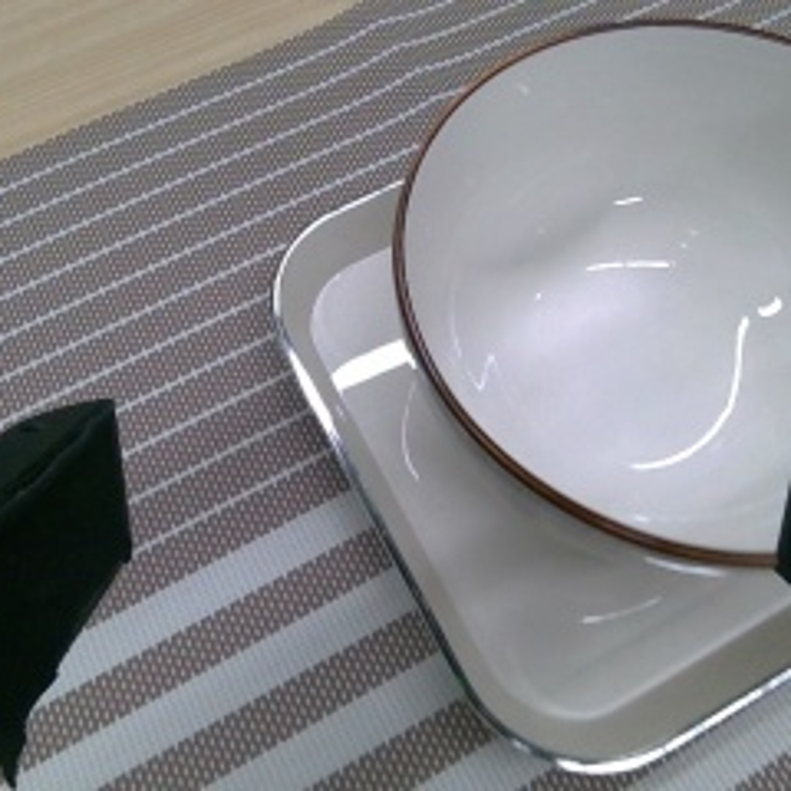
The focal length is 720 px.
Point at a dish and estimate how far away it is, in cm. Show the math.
Pixel: (614, 641)
Opposite edges: (276, 286), (711, 727)
Size in the image = √((711 − 276)² + (727 − 286)²) = 619 px
True size ≈ 15.0 cm
Distance = focal length × true size ÷ size in the image = 720 × 15.0 ÷ 619 = 17.4 cm
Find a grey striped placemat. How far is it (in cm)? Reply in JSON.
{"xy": [60, 285], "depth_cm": 21.3}
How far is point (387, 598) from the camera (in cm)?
17.6
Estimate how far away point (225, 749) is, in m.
0.164
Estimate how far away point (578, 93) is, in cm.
16.1
